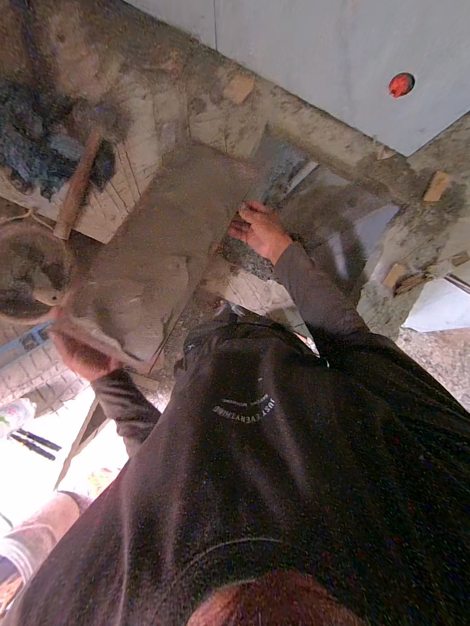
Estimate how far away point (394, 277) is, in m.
0.568
